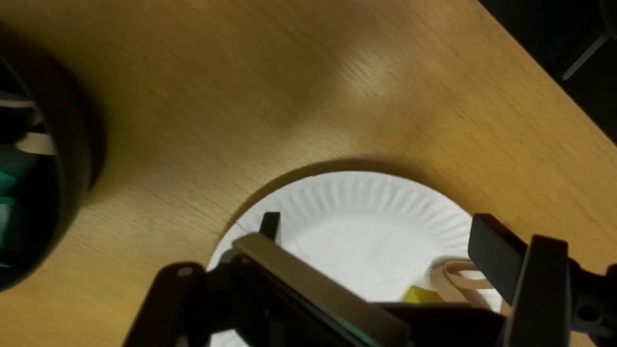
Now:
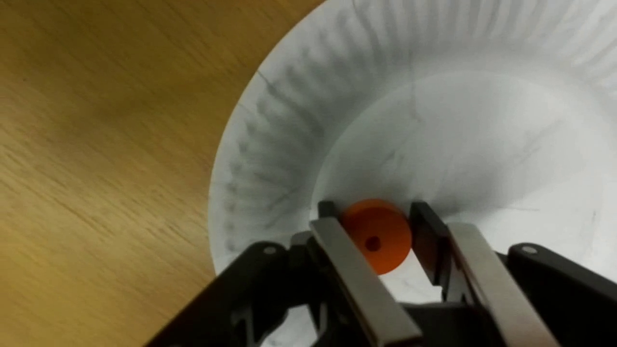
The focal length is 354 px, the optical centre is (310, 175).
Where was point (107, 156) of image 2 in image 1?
[166, 264]
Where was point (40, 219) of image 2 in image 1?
[126, 301]
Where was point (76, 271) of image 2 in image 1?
hidden
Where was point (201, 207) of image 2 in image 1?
hidden
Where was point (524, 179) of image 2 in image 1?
[422, 267]
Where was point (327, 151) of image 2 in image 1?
hidden
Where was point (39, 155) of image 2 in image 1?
[124, 266]
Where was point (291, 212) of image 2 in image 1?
hidden
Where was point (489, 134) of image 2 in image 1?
[398, 243]
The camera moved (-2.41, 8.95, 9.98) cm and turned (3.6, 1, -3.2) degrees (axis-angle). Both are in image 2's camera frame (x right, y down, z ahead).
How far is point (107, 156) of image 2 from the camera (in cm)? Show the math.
Match in image 1: (166, 264)
Lens distortion: small
With the camera's turn undone = (166, 264) rotated by (-3.6, -1, 3.2) degrees = (151, 280)
Shift in y = 280 − 156 = 124 px
Pixels from centre = 280 − 175 = 105 px
Depth = (focal length × move down − pixels from centre × move ahead) ÷ shift = (354 × 8.95 − 105 × 9.98) ÷ 124 = (3168.3 − 1047.9) ÷ 124 = 2120.4 ÷ 124 = 17.1 cm
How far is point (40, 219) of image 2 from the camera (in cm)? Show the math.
Match in image 1: (126, 301)
Lens distortion: small
With the camera's turn undone = (126, 301) rotated by (-3.6, -1, 3.2) degrees = (106, 317)
Shift in y = 317 − 219 = 98 px
Pixels from centre = 317 − 175 = 142 px
Depth = (focal length × move down − pixels from centre × move ahead) ÷ shift = (354 × 8.95 − 142 × 9.98) ÷ 98 = (3168.3 − 1417.16) ÷ 98 = 1751.14 ÷ 98 = 17.9 cm
